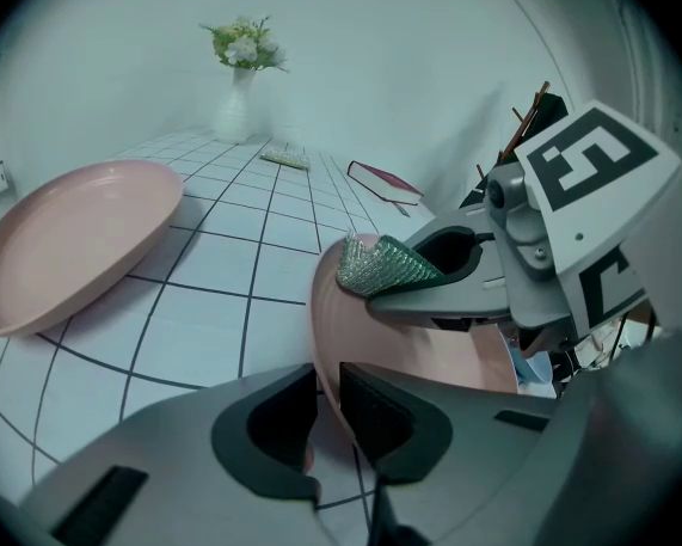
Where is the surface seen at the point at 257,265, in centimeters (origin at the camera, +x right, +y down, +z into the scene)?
(-7.4, -0.7, 14.9)

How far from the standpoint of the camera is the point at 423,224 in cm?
50.8

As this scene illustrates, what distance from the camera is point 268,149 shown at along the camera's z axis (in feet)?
1.187

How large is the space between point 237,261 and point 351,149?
800mm

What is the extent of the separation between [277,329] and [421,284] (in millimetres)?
104

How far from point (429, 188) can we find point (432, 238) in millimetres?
984

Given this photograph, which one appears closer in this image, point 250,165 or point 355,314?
point 355,314

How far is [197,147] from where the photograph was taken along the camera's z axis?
288 mm

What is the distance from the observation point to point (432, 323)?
11.4 cm

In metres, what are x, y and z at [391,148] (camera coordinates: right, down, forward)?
(0.239, -0.576, 0.734)

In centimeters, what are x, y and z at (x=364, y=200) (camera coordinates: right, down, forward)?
(5.8, -17.3, 41.2)

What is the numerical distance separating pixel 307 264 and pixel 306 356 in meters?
0.092

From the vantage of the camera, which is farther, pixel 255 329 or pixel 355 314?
pixel 355 314

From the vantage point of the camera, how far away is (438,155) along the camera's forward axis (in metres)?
0.777

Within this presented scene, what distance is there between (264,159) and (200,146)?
0.162 m

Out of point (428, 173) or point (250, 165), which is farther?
point (428, 173)

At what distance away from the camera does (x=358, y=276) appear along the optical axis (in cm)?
13.5

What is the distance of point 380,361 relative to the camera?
13.6cm

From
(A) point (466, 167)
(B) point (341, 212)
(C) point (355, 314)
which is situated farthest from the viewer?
(A) point (466, 167)

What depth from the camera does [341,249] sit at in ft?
0.535

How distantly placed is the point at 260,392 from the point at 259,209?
0.687 feet

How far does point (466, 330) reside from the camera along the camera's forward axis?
100mm

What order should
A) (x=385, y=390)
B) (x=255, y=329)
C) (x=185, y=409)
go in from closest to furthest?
1. (x=185, y=409)
2. (x=385, y=390)
3. (x=255, y=329)
